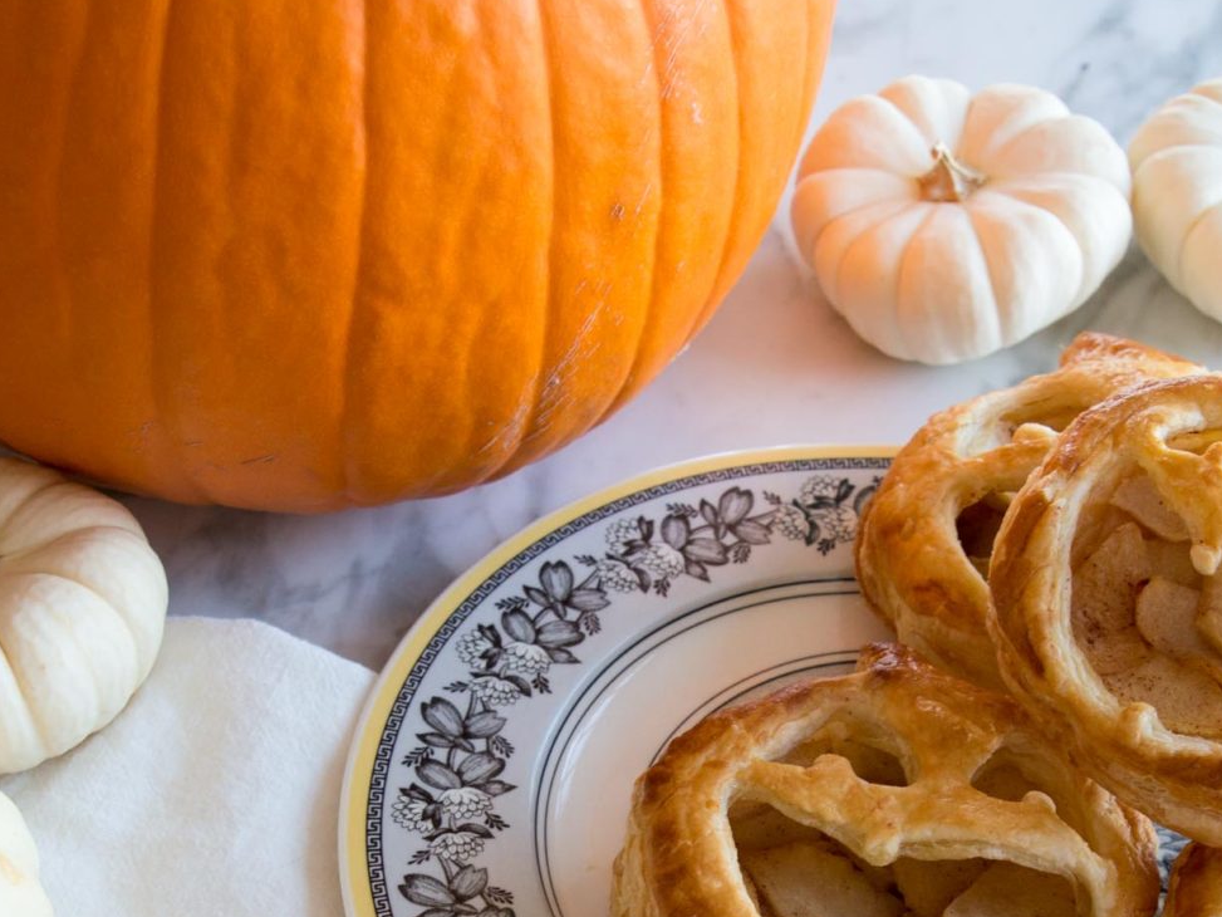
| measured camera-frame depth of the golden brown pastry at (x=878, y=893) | 0.622 m |
